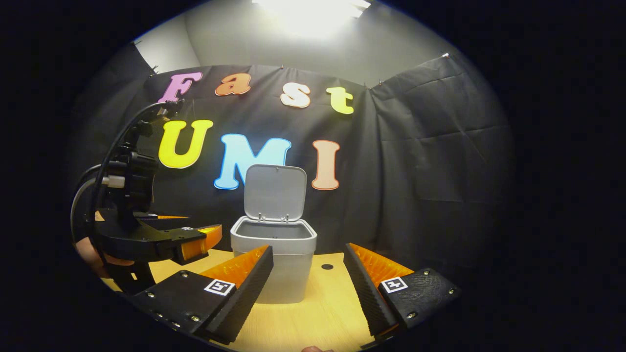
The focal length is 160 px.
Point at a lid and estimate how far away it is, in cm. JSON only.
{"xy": [274, 191], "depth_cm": 50.2}
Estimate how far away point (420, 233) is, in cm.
65.7
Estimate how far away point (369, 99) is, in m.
1.010
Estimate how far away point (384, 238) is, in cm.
82.1
